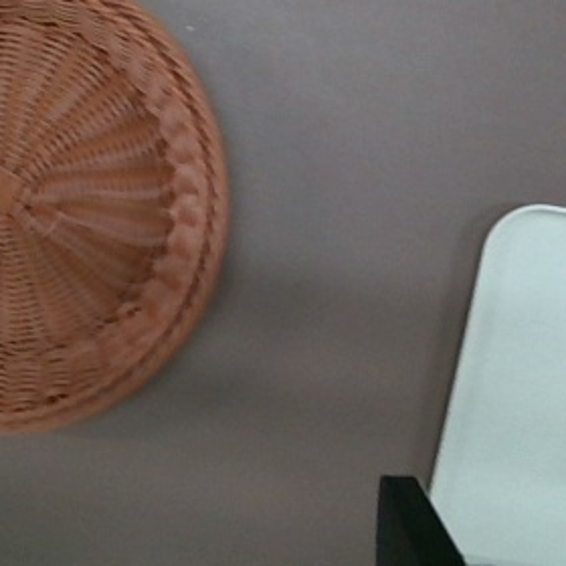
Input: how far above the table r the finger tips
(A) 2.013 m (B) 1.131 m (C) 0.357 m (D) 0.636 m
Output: (C)
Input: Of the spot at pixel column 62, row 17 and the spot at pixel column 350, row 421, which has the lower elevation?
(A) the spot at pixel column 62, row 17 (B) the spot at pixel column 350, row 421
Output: (B)
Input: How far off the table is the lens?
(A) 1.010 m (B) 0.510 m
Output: (B)
